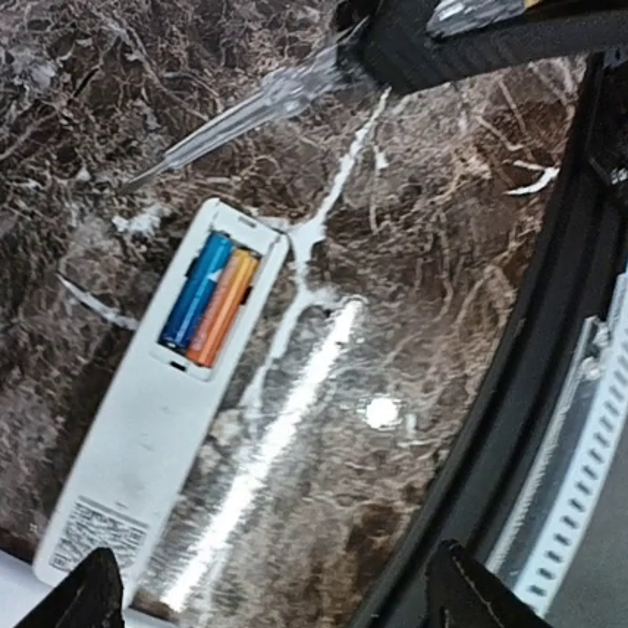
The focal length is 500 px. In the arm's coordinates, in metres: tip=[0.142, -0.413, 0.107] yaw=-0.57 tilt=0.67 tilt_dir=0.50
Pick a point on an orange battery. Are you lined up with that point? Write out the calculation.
Orange battery: at (216, 322)
Where the gripper would land if lowered vertically: (187, 487)
Offset right in the picture ~ 0.007 m
Offset up in the picture ~ 0.061 m
Picture right, in the arm's axes = (cos(yaw), sin(yaw)) = (cos(-0.57), sin(-0.57)) = (0.842, -0.540)
Picture up, in the arm's axes = (-sin(yaw), cos(yaw)) = (0.540, 0.842)
Move = offset right * picture right + offset up * picture up = 0.007 * (0.842, -0.540) + 0.061 * (0.540, 0.842) = (0.039, 0.048) m
Target = tip + move = (0.142, -0.413) + (0.039, 0.048) = (0.181, -0.365) m
Distance to move = sqrt(0.039**2 + 0.048**2) = 0.062 m
Lined up (within 0.02 m)? 0.062 >= 0.02, so no
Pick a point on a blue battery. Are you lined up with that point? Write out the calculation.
Blue battery: at (194, 300)
Where the gripper would land if lowered vertically: (187, 487)
Offset right in the picture ~ 0.000 m
Offset up in the picture ~ 0.067 m
Picture right, in the arm's axes = (cos(yaw), sin(yaw)) = (cos(-0.57), sin(-0.57)) = (0.842, -0.540)
Picture up, in the arm's axes = (-sin(yaw), cos(yaw)) = (0.540, 0.842)
Move = offset right * picture right + offset up * picture up = 0.000 * (0.842, -0.540) + 0.067 * (0.540, 0.842) = (0.036, 0.056) m
Target = tip + move = (0.142, -0.413) + (0.036, 0.056) = (0.178, -0.357) m
Distance to move = sqrt(0.036**2 + 0.056**2) = 0.067 m
Lined up (within 0.02 m)? 0.067 >= 0.02, so no
